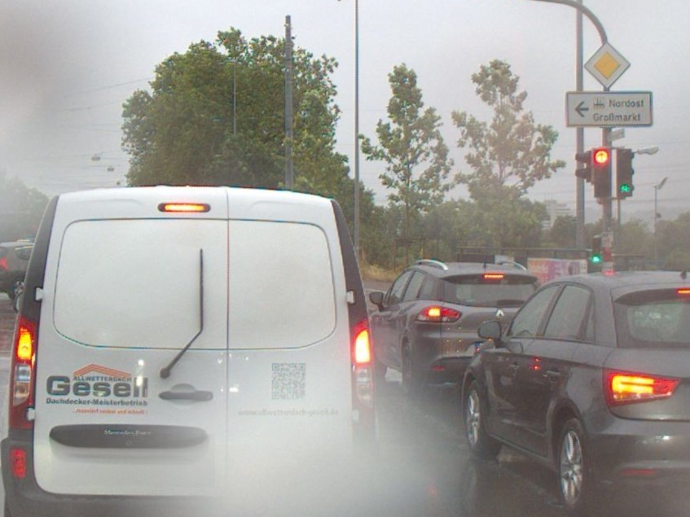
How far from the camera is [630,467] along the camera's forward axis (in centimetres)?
738

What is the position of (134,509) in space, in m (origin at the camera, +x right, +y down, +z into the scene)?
(-0.91, 1.03, 5.60)

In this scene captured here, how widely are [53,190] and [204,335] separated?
0.94 m

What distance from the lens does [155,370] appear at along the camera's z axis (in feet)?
18.6

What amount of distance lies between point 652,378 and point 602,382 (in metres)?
0.27

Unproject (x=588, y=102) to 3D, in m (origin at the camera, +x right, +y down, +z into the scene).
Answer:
(4.26, -2.62, 23.58)

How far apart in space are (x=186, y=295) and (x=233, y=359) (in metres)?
0.34

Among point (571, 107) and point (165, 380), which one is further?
point (571, 107)

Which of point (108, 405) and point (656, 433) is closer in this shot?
point (108, 405)

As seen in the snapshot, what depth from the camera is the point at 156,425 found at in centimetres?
565

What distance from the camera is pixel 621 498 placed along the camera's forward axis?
24.6 feet

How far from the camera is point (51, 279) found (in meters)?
5.66

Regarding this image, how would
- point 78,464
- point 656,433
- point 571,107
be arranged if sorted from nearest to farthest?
1. point 78,464
2. point 656,433
3. point 571,107

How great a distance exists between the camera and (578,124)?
23.6 meters

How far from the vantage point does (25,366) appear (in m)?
5.69

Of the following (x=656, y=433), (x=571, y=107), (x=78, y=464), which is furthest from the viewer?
(x=571, y=107)

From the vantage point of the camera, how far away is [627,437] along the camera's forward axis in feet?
24.4

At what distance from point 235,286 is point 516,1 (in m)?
18.7

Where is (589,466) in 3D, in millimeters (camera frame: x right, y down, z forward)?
(1425, 1164, 7866)

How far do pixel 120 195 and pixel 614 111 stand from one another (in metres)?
18.9

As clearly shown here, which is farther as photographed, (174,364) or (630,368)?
(630,368)

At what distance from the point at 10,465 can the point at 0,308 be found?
2.12 ft

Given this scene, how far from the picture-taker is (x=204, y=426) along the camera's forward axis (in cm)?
569
